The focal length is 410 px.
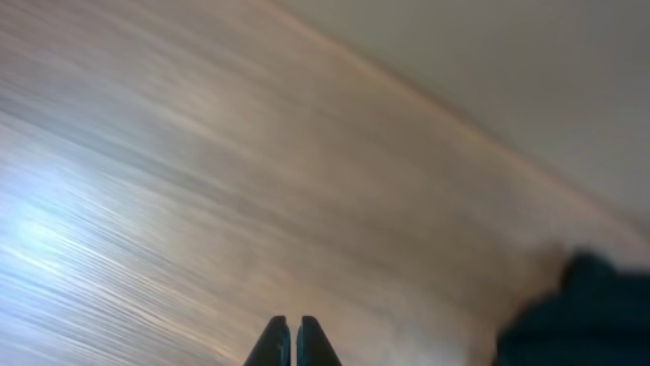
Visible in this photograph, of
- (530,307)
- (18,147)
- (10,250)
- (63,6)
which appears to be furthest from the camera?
(530,307)

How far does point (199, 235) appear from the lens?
0.375 metres

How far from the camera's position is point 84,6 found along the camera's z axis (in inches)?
15.77

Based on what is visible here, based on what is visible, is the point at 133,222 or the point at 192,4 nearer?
the point at 133,222

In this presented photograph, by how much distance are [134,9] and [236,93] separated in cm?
13.9

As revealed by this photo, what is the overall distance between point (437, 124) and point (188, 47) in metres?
0.311

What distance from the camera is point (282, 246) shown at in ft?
1.318

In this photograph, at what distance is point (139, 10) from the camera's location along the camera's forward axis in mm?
422

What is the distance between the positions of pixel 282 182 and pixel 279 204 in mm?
25

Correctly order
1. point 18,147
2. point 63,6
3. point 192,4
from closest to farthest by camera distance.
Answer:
point 18,147 < point 63,6 < point 192,4

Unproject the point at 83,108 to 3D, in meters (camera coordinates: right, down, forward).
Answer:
(-0.229, -0.071, 0.370)

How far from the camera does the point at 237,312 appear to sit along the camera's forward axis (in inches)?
14.43

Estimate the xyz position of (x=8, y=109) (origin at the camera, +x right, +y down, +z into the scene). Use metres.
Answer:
(-0.285, -0.066, 0.345)

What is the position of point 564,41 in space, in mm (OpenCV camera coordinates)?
(223, -132, 396)

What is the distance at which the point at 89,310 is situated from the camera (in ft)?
1.059

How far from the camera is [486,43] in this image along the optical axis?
1.416 ft

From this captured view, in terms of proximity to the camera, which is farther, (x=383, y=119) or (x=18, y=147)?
(x=383, y=119)

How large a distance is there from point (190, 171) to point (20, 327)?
0.622 feet

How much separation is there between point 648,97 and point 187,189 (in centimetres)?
45.7

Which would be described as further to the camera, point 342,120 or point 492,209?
point 492,209

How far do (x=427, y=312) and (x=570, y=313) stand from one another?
0.583 feet

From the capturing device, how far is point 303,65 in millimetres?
477

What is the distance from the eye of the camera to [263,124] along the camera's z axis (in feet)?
1.425
